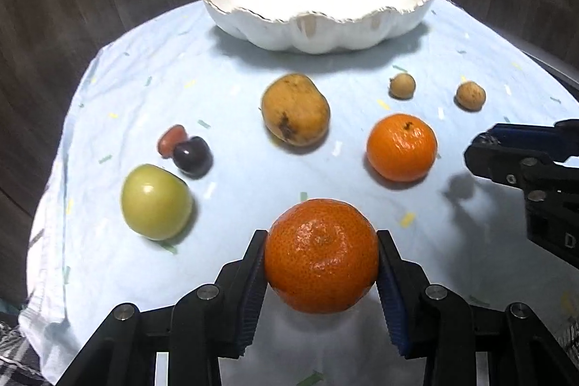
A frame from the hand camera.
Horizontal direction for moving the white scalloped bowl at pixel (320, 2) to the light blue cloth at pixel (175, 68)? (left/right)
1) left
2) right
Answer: 1
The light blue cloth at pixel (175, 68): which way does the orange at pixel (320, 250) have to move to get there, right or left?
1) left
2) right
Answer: 1
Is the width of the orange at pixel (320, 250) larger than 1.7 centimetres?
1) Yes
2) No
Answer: 1
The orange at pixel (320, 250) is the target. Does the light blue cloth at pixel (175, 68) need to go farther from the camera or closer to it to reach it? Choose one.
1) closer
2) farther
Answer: 1
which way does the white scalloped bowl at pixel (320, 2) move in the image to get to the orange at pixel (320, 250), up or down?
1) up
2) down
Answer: 2
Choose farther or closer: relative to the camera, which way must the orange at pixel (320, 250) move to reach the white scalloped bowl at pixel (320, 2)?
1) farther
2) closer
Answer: 1
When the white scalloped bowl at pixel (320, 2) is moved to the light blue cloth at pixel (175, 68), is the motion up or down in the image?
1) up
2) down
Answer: 2
